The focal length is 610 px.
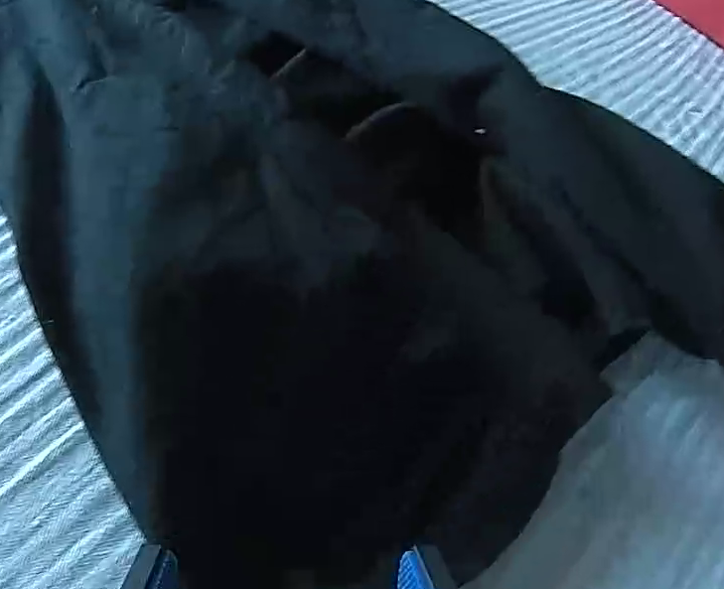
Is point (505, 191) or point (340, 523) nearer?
point (340, 523)

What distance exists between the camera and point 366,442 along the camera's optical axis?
145 millimetres

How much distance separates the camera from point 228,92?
21.2 cm

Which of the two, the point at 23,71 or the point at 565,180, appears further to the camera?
the point at 23,71

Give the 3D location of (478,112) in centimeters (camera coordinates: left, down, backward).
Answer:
(-4.1, -6.4, -20.7)

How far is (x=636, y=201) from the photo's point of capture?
0.173 m

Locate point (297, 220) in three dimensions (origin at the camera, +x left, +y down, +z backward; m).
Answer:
(0.018, -0.021, -0.170)

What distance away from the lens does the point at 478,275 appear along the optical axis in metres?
0.172

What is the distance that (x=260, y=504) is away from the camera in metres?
0.135

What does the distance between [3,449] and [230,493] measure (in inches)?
2.79

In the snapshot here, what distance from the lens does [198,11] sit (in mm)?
282

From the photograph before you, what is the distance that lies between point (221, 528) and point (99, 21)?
0.805 ft

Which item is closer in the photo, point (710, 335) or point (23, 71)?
point (710, 335)

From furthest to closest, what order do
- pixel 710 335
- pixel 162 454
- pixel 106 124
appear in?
pixel 106 124 > pixel 710 335 > pixel 162 454

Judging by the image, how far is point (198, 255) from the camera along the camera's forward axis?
15.6cm

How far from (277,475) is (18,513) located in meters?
0.072

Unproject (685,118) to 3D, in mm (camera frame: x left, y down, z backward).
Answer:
(-193, -112, -321)

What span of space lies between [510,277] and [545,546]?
0.078 meters

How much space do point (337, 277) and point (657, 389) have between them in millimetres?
121

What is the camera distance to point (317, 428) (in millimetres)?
143

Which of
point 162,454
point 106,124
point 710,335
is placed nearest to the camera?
point 162,454

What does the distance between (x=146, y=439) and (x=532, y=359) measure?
0.099m

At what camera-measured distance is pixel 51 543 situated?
133 mm
